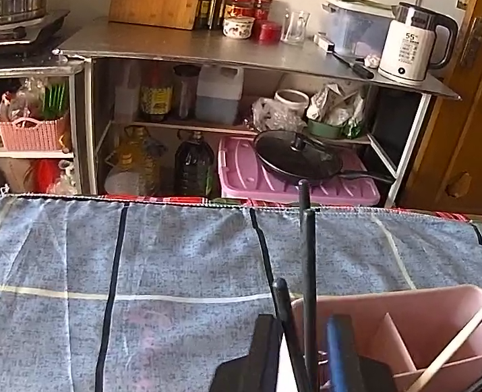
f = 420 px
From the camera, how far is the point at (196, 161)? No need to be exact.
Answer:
around 1.58 meters
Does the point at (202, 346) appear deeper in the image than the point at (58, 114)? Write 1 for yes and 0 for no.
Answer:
0
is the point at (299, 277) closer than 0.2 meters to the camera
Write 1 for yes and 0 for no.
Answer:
0
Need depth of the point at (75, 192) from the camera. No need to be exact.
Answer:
around 1.30 meters
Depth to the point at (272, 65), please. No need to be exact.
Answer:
around 1.10 meters
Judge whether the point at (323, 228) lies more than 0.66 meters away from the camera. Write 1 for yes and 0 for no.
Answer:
0
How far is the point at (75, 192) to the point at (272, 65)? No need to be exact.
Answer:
around 0.74 meters
